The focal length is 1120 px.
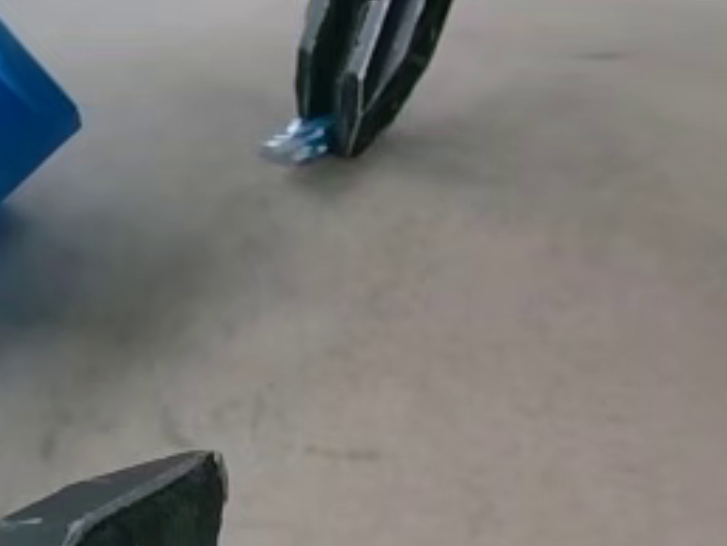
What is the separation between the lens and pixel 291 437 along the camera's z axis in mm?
260

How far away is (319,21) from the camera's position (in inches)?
13.14

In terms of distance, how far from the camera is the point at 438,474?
0.821 feet

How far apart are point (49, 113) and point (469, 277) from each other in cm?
11.5

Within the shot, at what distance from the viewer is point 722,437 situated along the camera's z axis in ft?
0.84

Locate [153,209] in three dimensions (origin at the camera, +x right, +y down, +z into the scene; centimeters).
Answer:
(-5.8, -1.7, 33.0)

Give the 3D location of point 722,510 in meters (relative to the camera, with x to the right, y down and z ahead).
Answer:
(0.081, 0.053, 0.238)

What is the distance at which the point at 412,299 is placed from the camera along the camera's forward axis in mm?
300

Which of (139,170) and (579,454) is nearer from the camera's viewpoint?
(579,454)

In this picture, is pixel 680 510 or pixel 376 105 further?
pixel 376 105

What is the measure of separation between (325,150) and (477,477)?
136 millimetres

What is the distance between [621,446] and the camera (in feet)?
0.84

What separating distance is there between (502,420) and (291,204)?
0.338 feet

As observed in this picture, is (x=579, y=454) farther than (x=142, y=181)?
No

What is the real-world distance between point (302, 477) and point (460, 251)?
94mm

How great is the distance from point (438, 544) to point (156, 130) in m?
0.18

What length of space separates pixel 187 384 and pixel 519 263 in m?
0.10

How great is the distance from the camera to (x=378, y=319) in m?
0.29

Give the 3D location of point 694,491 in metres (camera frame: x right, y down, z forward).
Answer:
(0.075, 0.050, 0.243)

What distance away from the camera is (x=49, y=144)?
0.30 meters

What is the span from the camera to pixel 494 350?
283mm
